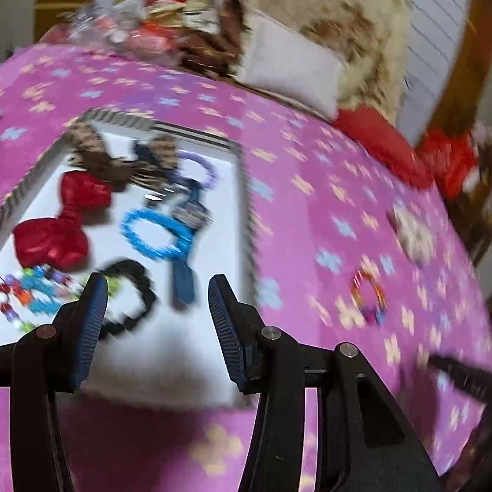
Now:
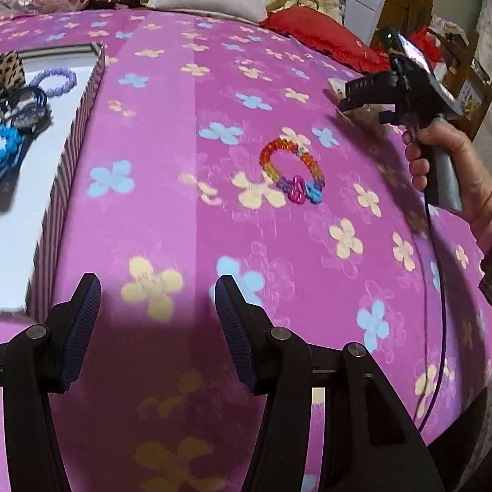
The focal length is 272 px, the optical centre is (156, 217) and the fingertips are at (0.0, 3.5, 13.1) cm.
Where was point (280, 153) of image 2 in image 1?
[362, 283]
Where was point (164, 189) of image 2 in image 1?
[301, 310]
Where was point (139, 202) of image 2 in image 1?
[287, 319]
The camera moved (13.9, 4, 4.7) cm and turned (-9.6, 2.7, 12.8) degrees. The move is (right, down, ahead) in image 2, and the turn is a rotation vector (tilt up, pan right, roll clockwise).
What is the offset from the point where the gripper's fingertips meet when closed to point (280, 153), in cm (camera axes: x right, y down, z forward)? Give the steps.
Match in image 1: (362, 283)
Lens distortion: too large to triangulate
Depth ~ 24.0 cm
Right of the camera ~ 12.1 cm
Down from the camera ~ -6.2 cm
Offset = (right, down, depth) - fingertips = (12.1, -6.2, 24.0) - (0.0, 3.5, 13.1) = (12.1, -9.7, 10.9) cm
Between the fingers? no
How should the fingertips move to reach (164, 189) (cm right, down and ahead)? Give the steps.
Match in image 1: (301, 310)
Lens distortion: too large to triangulate
Depth ~ 20.3 cm
Right of the camera = (x - centre x) * depth / focal length = (164 - 156) * 20.3 / 272 = 0.6 cm
Down from the camera = (y - centre y) * depth / focal length = (189 - 217) * 20.3 / 272 = -2.1 cm
Offset = (right, down, depth) - fingertips = (0.6, -2.1, 20.3) - (0.0, 3.5, 13.1) = (0.6, -5.6, 7.2) cm
Between the fingers? no
